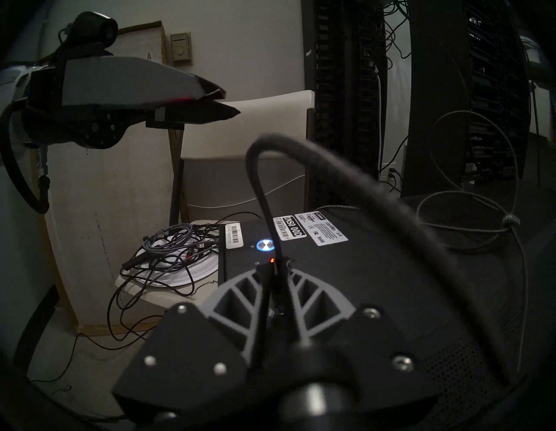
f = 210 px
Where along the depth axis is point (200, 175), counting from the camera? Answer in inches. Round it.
About 37 inches

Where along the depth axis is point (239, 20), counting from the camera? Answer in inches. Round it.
About 31 inches

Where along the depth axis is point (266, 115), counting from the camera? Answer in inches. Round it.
About 27 inches

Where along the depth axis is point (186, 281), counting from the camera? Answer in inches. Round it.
About 18 inches

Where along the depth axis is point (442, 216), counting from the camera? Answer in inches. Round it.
About 9 inches

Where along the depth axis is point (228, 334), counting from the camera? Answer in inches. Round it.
About 3 inches

